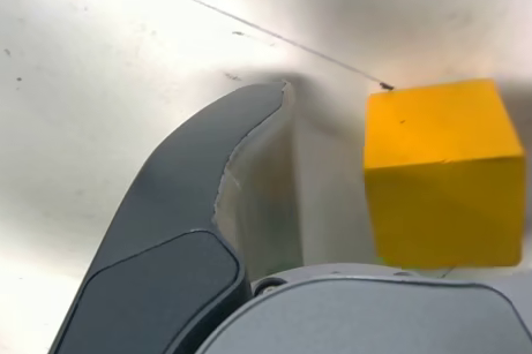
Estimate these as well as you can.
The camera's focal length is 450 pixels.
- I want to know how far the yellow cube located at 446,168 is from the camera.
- 10.8 centimeters from the camera.
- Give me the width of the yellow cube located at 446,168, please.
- Just about 3.7 centimeters.
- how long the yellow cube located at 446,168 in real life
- 5.3 centimeters end to end.
